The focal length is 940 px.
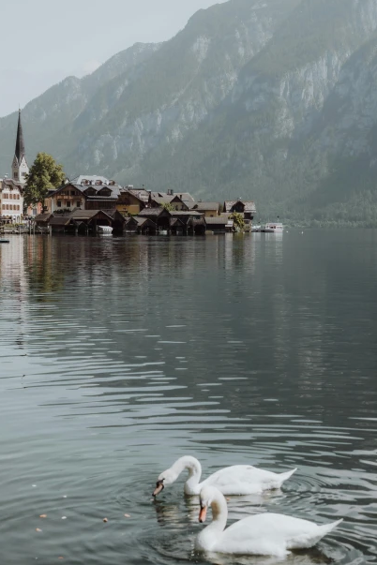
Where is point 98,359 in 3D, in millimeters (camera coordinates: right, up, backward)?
(-3017, -2565, -31364)

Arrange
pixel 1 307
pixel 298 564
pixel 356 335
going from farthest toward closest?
pixel 1 307, pixel 356 335, pixel 298 564

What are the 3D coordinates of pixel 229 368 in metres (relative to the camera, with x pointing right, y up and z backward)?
(1.30, -2.76, -30.02)

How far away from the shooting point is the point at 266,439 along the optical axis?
66.4 feet

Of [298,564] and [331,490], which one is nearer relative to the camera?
[298,564]

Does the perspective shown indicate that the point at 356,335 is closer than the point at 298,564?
No

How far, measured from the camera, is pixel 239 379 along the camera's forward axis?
28128mm

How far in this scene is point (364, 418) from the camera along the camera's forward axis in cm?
2291

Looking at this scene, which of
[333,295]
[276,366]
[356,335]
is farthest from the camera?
[333,295]

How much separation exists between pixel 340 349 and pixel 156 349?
267 inches

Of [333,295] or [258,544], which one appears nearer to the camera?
[258,544]

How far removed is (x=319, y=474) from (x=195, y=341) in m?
19.1

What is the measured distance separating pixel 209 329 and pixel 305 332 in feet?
13.4

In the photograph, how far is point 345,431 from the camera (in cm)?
2136

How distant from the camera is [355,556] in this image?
43.1ft

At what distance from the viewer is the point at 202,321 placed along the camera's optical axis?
42970 mm

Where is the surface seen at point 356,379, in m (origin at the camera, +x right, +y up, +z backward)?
(5.08, -2.95, -28.39)

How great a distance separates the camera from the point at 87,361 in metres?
31.0

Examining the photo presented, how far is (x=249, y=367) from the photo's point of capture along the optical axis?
30.4 meters

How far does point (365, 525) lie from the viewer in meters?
14.3

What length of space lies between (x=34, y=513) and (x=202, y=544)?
326 cm

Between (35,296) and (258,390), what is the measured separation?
30837 mm

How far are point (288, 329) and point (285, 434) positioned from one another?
20.4 m
